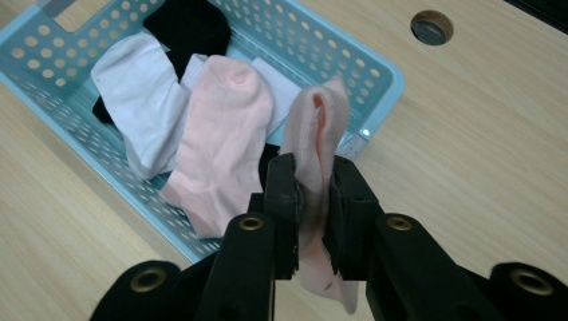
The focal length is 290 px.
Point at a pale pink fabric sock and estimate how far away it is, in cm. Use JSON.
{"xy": [213, 179], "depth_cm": 25.8}
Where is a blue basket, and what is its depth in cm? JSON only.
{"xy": [283, 34], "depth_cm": 29.0}
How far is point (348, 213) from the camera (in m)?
0.076
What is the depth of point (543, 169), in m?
0.293
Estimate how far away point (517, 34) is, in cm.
33.3
